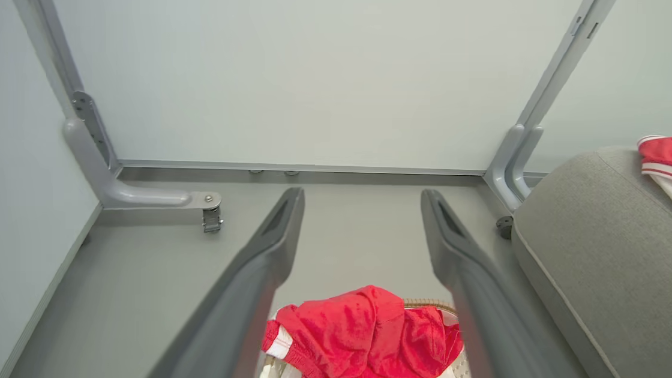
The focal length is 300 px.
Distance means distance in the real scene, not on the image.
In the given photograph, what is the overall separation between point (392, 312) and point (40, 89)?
56.9 cm

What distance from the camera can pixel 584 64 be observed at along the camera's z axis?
24.82 inches

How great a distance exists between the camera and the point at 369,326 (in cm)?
38.9

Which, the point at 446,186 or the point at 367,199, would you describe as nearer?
the point at 367,199

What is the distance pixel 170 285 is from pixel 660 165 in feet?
2.68

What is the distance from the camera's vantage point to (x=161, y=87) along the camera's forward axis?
0.56 m

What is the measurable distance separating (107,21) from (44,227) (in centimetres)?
33.4

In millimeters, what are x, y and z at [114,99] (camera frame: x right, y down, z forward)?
(-418, -169, 559)

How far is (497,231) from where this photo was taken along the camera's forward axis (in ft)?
2.44

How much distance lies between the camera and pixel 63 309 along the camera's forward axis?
19.35 inches

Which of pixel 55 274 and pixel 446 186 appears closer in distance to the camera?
pixel 55 274

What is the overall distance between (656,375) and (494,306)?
0.54 metres

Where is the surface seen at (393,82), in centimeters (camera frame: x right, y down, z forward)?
(12.3, -22.6, 60.7)

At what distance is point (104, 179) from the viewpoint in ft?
1.73

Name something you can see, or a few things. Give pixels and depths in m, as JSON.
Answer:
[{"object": "clothing", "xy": [359, 341], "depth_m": 0.393}]

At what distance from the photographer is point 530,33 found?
0.57m

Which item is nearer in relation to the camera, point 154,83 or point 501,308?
point 501,308

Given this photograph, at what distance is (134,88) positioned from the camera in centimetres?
55.0
